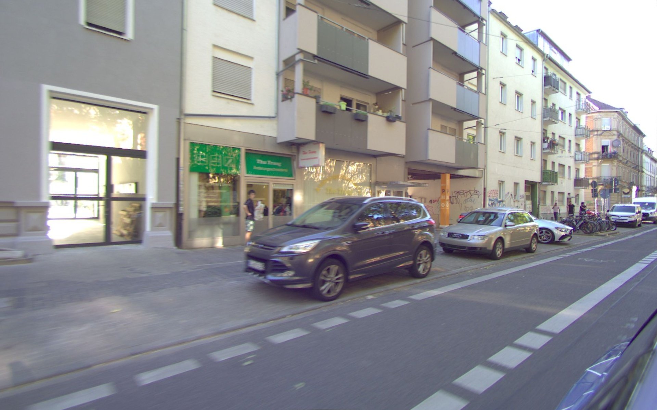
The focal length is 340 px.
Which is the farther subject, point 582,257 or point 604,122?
point 604,122

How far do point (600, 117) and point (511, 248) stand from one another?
179ft

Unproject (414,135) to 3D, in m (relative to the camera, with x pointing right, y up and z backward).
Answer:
(4.45, 3.12, -16.78)

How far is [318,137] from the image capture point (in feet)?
37.9

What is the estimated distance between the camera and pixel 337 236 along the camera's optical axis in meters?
5.64

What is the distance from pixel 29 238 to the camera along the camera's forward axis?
773 cm

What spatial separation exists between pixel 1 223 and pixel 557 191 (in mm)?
38743

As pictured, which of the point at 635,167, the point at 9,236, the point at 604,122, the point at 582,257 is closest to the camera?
the point at 9,236

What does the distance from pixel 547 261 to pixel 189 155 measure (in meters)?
10.7

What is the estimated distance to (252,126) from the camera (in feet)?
38.0

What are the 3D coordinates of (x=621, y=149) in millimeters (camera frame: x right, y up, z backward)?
(45263, 7570, -51727)

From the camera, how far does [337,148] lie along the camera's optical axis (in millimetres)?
14122

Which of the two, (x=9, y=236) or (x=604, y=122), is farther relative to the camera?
(x=604, y=122)

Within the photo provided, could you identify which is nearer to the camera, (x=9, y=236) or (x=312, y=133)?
(x=9, y=236)

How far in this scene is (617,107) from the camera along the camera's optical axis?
49437 millimetres

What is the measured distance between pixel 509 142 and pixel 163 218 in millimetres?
24079

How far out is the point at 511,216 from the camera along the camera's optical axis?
11.0 meters

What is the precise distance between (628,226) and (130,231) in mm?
31889

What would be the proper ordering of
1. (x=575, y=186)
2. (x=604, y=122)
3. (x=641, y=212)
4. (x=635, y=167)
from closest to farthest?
(x=641, y=212) → (x=575, y=186) → (x=604, y=122) → (x=635, y=167)

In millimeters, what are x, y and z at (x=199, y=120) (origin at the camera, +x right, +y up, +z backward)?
(-3828, 2395, -10411)

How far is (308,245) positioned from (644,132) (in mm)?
86304

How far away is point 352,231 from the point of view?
19.3 feet

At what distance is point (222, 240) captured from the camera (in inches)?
429
